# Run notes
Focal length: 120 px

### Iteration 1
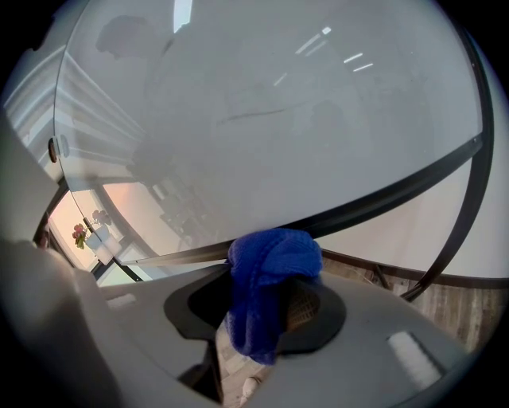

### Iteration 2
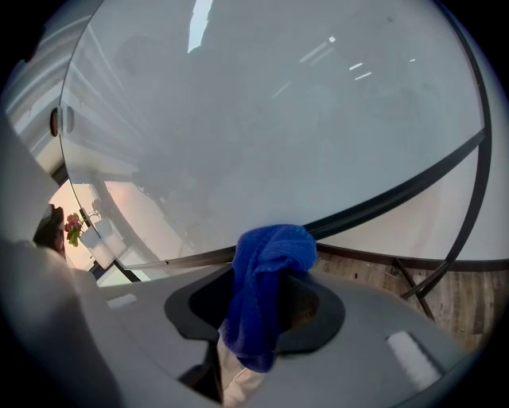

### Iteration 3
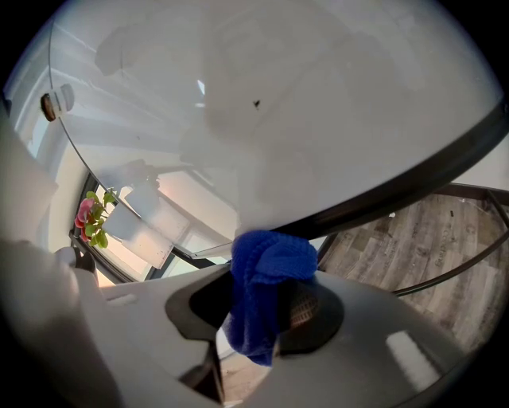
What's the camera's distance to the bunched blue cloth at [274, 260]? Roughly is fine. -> 7 centimetres
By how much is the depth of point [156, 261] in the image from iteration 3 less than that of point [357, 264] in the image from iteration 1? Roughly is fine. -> 42 centimetres
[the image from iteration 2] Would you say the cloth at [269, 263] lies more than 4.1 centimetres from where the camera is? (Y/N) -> Y
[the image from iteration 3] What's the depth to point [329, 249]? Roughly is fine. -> 81 centimetres
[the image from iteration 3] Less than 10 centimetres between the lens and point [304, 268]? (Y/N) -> Y
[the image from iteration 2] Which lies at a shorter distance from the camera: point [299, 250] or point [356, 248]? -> Point [299, 250]
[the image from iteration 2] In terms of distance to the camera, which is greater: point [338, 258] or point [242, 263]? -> Point [338, 258]
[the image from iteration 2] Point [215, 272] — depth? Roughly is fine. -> 8 centimetres
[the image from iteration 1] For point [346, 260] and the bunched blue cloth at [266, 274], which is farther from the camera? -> Point [346, 260]
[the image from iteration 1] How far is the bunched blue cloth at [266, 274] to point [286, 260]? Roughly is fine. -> 2 centimetres
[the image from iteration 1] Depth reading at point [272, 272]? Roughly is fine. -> 8 centimetres
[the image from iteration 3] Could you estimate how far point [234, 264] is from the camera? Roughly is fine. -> 9 centimetres
